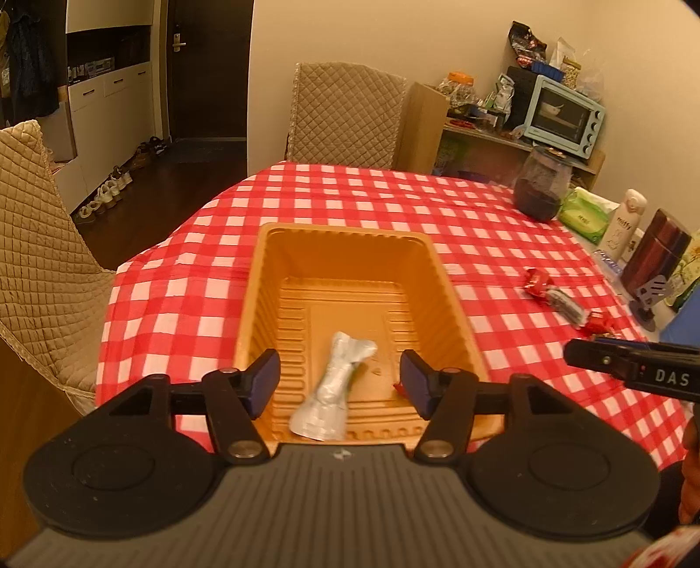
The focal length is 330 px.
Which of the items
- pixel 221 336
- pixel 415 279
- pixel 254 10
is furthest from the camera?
pixel 254 10

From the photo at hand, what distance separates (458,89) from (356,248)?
1135 mm

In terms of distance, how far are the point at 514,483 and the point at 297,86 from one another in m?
1.260

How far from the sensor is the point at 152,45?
2008mm

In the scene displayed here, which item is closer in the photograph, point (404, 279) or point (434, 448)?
point (434, 448)

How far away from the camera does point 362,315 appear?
382 millimetres

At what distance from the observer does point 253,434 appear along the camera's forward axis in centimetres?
6.6

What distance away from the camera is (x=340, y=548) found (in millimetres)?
36

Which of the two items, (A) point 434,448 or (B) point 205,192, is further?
(B) point 205,192

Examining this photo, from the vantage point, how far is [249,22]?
211.7 cm

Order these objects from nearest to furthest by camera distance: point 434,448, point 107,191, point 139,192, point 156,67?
point 434,448 → point 107,191 → point 139,192 → point 156,67

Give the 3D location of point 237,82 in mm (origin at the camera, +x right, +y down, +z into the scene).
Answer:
(-937, -1753, 2475)

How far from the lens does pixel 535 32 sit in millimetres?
1044

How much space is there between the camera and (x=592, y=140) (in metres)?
1.108

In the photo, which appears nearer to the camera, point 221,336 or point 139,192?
point 221,336

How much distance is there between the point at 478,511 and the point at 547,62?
1827 millimetres

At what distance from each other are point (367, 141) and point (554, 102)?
0.872 m

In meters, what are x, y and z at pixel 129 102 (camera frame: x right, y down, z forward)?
(-1.718, -1.412, 1.956)

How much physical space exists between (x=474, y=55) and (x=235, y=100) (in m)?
2.218

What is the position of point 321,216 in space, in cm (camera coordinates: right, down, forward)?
(-3.2, -9.9, 53.7)

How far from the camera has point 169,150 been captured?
2.597 metres

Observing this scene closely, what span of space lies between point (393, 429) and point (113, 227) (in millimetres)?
2054

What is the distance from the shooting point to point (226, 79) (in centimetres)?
245.1
